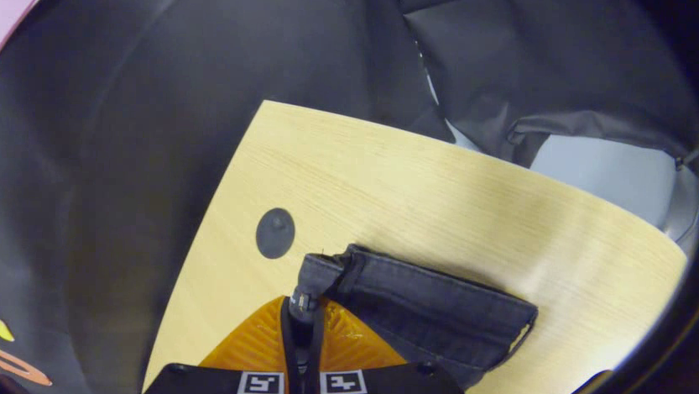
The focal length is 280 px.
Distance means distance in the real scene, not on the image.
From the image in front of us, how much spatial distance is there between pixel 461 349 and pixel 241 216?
0.29m

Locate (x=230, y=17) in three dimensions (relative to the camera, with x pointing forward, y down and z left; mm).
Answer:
(265, -285, 151)

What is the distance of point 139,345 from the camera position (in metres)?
0.33

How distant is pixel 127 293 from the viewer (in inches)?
11.24

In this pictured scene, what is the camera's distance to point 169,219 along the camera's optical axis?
325 millimetres

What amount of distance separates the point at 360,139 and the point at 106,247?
356mm

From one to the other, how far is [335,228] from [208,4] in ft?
1.20

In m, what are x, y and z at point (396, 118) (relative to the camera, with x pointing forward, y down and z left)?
(0.637, -0.216, -0.123)

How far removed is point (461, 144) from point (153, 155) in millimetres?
954

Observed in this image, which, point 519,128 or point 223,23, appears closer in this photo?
point 223,23

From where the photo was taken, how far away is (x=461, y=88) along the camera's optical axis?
0.69m

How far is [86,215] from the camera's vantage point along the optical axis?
0.20m

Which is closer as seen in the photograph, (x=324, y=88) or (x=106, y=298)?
(x=106, y=298)

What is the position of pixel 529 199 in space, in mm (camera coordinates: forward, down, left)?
(158, 4, -127)

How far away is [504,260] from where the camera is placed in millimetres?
156

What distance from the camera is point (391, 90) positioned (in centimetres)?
55.7

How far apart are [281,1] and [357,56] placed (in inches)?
7.01

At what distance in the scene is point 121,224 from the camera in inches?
10.03

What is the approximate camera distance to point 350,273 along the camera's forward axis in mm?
189

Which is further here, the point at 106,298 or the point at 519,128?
the point at 519,128

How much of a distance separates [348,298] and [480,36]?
2.303 feet

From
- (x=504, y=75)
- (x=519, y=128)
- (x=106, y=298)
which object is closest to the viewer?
(x=106, y=298)

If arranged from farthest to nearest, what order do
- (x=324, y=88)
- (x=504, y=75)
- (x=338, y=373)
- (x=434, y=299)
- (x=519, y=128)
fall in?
(x=519, y=128) → (x=504, y=75) → (x=324, y=88) → (x=434, y=299) → (x=338, y=373)
